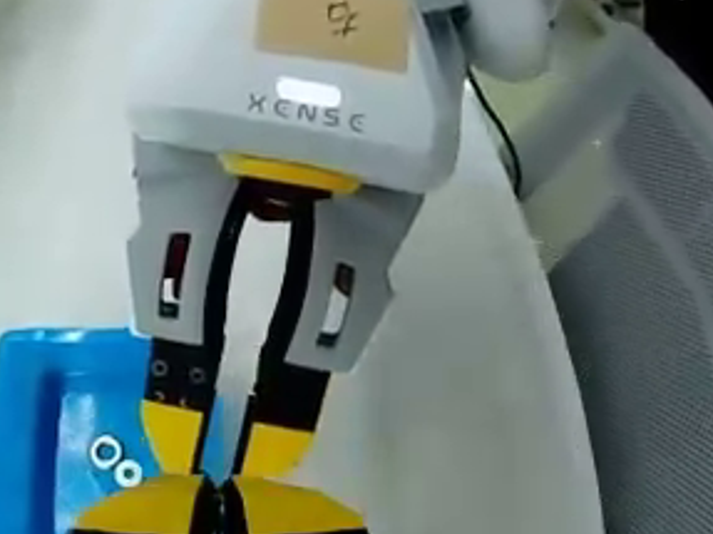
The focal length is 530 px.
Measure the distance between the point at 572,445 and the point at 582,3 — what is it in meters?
2.37

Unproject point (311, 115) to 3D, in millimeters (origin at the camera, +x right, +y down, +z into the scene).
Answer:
(-7, -25, 83)

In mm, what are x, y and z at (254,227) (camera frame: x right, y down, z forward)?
(-70, -28, 358)

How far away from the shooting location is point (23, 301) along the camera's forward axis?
11.73 inches

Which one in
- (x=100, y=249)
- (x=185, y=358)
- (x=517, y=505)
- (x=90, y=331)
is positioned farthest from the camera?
(x=100, y=249)

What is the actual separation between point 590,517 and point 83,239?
15.58 inches

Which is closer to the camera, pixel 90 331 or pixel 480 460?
pixel 90 331

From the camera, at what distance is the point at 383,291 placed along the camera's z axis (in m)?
0.16

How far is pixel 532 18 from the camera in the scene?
8.9 centimetres

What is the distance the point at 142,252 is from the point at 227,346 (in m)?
0.17

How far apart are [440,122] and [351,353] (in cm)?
9.4

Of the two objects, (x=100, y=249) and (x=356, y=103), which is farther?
(x=100, y=249)

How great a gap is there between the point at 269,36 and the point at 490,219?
1.103 ft

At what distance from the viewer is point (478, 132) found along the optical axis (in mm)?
442

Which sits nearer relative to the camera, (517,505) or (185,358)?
(185,358)

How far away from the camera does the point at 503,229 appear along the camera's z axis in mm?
392

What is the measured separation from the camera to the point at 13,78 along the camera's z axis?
0.40 m

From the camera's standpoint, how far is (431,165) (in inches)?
3.58

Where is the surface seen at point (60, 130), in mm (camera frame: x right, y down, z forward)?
(-243, -116, 377)

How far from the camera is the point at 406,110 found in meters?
0.09

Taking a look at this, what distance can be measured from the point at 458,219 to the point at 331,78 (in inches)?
12.52

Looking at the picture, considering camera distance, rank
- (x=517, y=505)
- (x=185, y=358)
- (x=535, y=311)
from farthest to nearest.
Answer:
(x=535, y=311) > (x=517, y=505) > (x=185, y=358)

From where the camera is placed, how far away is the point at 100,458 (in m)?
0.26
